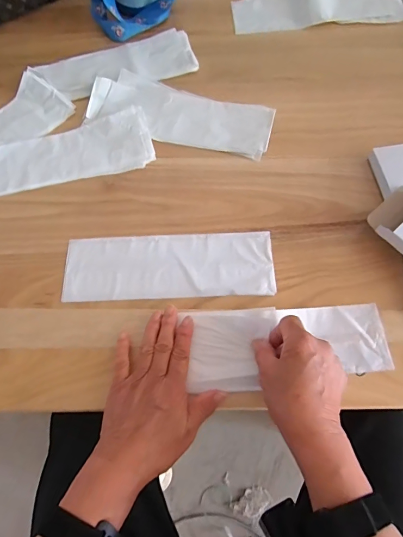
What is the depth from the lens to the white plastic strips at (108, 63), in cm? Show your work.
Opposite edges: (50, 84), (191, 47)
Physical size across the line of sight: about 22.6 cm
Size in the image = sqrt((191 - 50)^2 + (84 - 47)^2) = 146 px
Focal length: about 370 px
Depth = focal length * physical size / size in the image = 370 * 22.6 / 146 = 57.3 cm
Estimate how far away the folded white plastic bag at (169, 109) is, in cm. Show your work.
Opposite edges: (91, 91), (270, 137)
Physical size across the line of sight: about 26.8 cm
Size in the image = sqrt((270 - 91)^2 + (137 - 91)^2) = 185 px
Depth = focal length * physical size / size in the image = 370 * 26.8 / 185 = 53.6 cm
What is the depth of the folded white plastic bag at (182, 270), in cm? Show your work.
Opposite edges: (64, 270), (273, 262)
Physical size across the line of sight: about 25.5 cm
Size in the image = sqrt((273 - 64)^2 + (270 - 262)^2) = 209 px
Depth = focal length * physical size / size in the image = 370 * 25.5 / 209 = 45.1 cm
